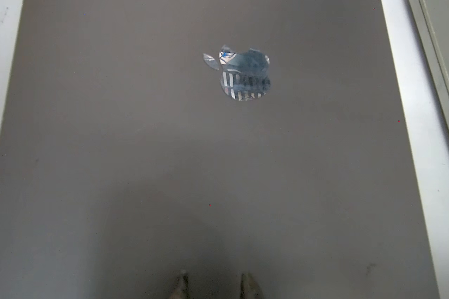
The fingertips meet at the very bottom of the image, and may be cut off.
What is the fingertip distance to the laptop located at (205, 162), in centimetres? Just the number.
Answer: 4.7
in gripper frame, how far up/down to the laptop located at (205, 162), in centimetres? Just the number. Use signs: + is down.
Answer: -3.4
